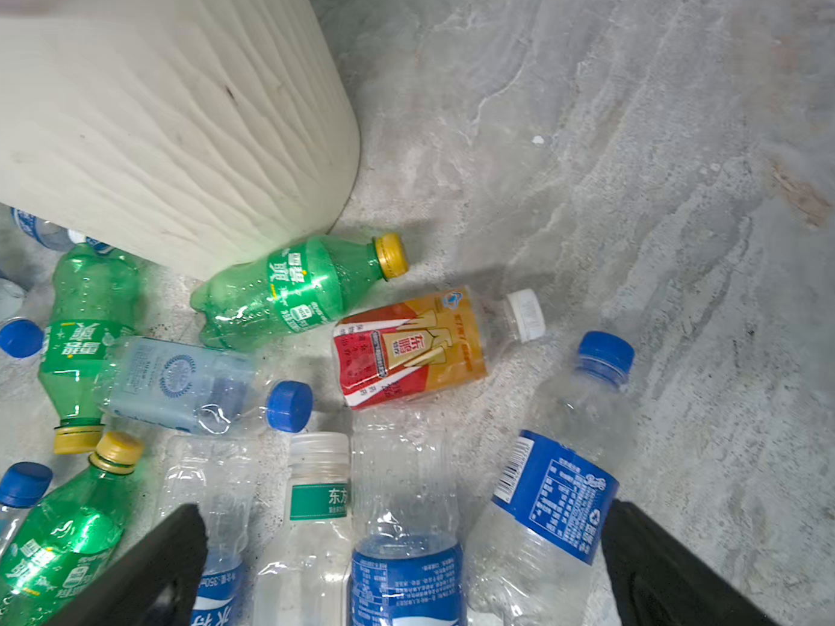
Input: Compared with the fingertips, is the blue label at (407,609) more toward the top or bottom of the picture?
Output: Bottom.
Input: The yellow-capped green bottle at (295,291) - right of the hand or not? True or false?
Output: False.
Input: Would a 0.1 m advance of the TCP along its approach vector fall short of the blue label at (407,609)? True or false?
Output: False.
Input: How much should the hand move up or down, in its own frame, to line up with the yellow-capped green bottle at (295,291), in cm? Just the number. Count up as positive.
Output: -3.5
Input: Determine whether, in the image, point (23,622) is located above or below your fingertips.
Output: Below.
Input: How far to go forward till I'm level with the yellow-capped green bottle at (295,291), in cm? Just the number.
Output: 18.7
